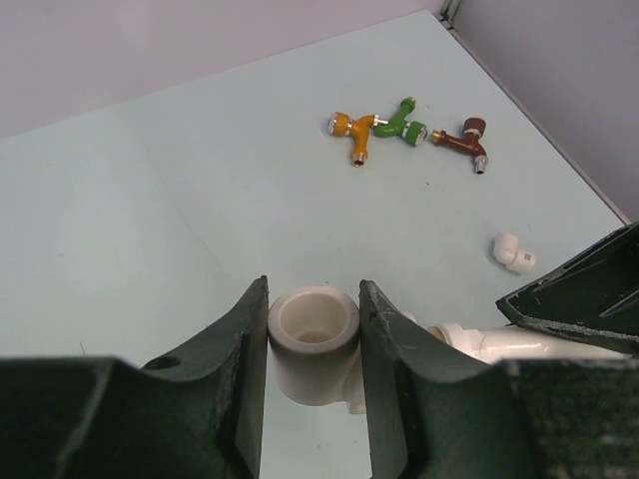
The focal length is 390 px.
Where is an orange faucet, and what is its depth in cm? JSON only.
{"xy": [342, 125], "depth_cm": 66.7}
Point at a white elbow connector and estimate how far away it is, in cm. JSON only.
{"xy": [515, 258], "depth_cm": 59.5}
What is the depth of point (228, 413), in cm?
7.1
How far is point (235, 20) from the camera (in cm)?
64.9
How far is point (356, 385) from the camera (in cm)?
14.8
